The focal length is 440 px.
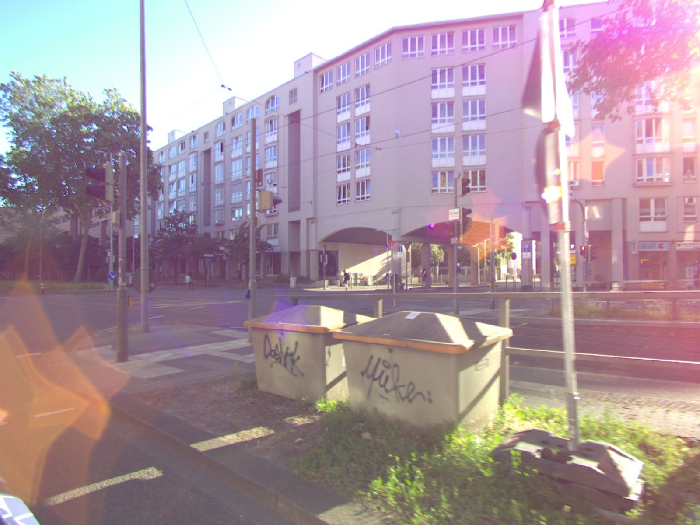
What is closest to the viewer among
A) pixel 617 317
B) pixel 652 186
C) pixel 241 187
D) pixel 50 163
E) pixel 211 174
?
pixel 617 317

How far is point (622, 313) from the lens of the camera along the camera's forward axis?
13.2 metres

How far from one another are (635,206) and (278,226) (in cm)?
3093

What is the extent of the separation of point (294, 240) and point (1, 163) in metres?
31.9

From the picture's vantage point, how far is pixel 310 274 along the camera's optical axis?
45335 mm

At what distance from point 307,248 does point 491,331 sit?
32.7 meters

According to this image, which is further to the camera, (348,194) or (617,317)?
(348,194)

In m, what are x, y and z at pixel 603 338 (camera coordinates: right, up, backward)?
(5.33, -1.56, -9.40)

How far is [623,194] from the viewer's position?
105ft

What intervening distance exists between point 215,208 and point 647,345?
5196 cm

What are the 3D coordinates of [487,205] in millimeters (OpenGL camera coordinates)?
(10565, 4263, -34006)

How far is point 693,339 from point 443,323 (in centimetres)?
540

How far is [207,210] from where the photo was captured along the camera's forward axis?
57.9 m

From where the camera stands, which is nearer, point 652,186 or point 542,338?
point 542,338

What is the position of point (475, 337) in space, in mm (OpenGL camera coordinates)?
(2702, -1574, -9577)

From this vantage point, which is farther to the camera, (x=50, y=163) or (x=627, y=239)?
(x=50, y=163)

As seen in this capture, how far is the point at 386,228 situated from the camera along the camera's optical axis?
35908 mm

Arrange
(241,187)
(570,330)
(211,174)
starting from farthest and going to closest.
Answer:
(211,174), (241,187), (570,330)

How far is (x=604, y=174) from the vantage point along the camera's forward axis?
106 ft

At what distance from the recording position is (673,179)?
3138 cm

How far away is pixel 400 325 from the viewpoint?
1200 centimetres

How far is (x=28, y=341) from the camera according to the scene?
357 inches

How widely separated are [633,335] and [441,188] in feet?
89.9
